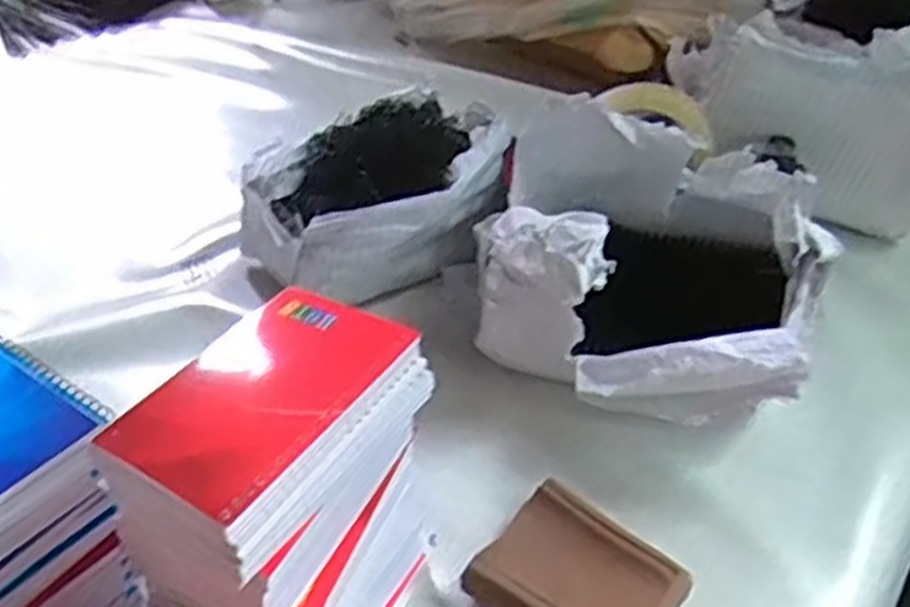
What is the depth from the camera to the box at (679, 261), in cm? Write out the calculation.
Opposite edges: (473, 227), (811, 333)
Actual span parallel to the image plane ≈ 22.6 cm
Span in the image = √((811 − 473)² + (333 − 227)²) = 354 px
Focal length ≈ 890 px
Distance = focal length × actual span ÷ span in the image = 890 × 22.6 ÷ 354 = 56.8 cm
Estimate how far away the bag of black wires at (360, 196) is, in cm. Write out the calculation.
Opposite edges: (242, 253), (514, 137)
Actual span parallel to the image plane ≈ 22.0 cm
Span in the image = √((514 − 242)² + (253 − 137)²) = 296 px
Distance = focal length × actual span ÷ span in the image = 890 × 22.0 ÷ 296 = 66.1 cm
